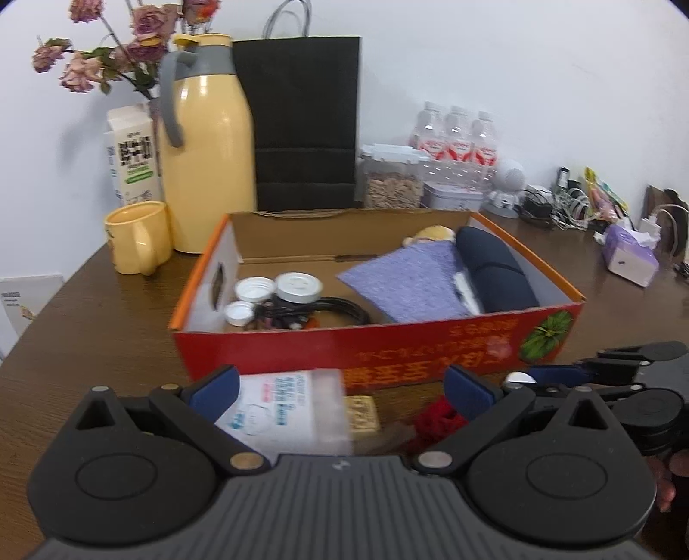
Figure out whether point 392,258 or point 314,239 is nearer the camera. point 392,258
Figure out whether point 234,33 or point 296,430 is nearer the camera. point 296,430
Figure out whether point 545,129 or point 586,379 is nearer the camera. point 586,379
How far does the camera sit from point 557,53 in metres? 0.500
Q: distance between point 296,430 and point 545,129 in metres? 0.843
